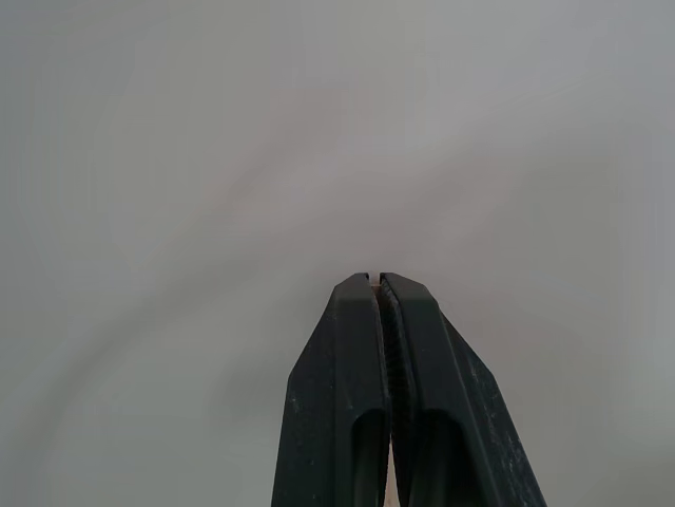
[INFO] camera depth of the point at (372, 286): 10 centimetres.
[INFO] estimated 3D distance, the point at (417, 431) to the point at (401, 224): 6 centimetres.
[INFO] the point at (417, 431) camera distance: 6 centimetres.
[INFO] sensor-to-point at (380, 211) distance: 11 centimetres.
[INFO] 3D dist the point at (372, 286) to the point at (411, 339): 3 centimetres.
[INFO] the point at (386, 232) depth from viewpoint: 11 centimetres.
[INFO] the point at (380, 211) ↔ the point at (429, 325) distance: 5 centimetres.
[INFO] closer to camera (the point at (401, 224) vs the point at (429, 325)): The point at (429, 325).
